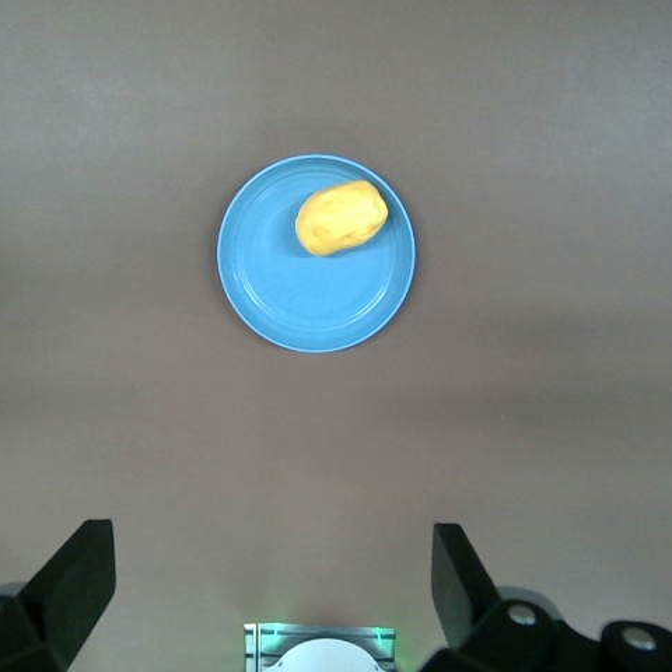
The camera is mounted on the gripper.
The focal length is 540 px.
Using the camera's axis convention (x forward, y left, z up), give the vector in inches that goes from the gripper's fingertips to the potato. (13.5, -1.4, 6.7)
